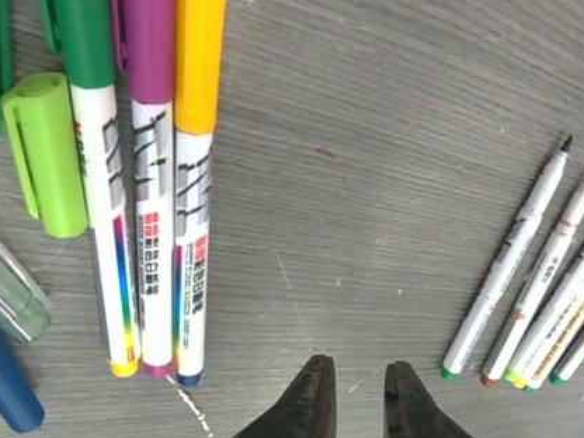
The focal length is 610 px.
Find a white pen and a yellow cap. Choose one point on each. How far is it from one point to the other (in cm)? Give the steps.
White pen: at (532, 211), depth ≈ 26.2 cm
Yellow cap: at (197, 23), depth ≈ 14.0 cm
Gap across the image ≈ 11.5 cm
Depth gap = 26.2 − 14.0 = 12.2 cm
Total distance = √(gap across the image² + depth gap²) = √(11.5² + 12.2²) = 16.8 cm
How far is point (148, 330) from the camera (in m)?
0.195
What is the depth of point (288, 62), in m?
0.172
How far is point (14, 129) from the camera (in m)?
0.139
